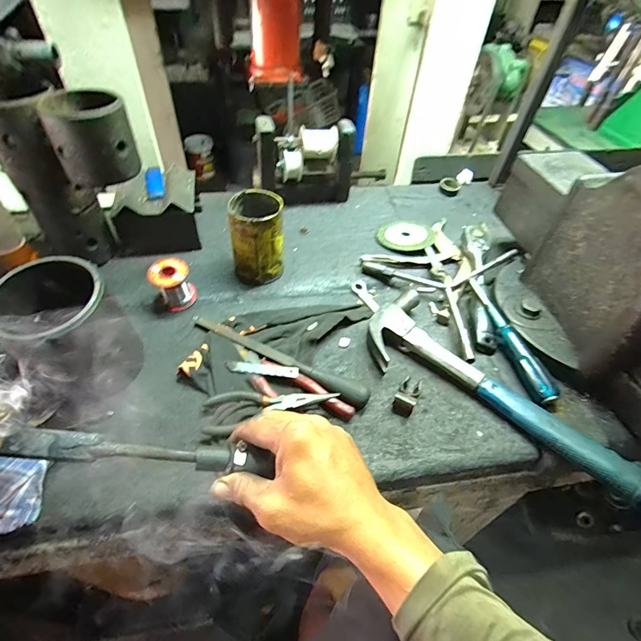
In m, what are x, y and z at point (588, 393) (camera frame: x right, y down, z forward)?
(0.325, 0.090, 0.462)

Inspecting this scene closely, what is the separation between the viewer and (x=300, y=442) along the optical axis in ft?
0.86

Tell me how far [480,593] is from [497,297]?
397 mm

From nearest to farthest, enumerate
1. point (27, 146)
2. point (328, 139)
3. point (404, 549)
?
point (404, 549) → point (27, 146) → point (328, 139)

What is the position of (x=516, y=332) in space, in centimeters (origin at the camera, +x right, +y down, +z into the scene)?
(25.0, 1.6, 48.7)

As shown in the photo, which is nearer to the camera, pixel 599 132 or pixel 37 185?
pixel 37 185

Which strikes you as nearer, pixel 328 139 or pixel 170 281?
pixel 170 281

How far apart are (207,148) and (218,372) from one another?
7.880 ft

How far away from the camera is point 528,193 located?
561 mm

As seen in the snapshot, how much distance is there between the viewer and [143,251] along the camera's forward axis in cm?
58.7

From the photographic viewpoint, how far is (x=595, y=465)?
383mm

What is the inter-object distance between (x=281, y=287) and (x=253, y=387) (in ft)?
0.60

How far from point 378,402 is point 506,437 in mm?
146

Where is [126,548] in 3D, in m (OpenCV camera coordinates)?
(-0.207, 0.244, 0.381)

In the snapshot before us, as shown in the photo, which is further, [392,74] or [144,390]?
[392,74]

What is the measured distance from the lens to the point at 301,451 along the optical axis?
262mm

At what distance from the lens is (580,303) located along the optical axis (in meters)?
0.46

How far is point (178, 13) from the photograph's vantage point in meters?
2.16

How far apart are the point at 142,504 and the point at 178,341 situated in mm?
203

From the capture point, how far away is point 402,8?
927mm

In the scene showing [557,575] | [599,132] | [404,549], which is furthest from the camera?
[599,132]

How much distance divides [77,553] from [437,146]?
957mm

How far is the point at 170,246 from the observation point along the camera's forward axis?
1.944 ft
